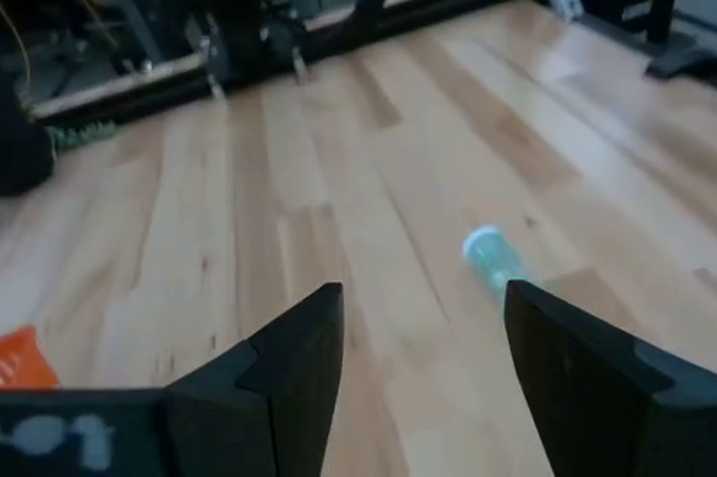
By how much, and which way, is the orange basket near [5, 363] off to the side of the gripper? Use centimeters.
21.3 cm left
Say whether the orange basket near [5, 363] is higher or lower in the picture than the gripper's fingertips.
Lower
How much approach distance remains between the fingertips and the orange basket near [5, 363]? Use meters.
About 0.108 m
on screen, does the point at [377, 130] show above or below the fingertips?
Above
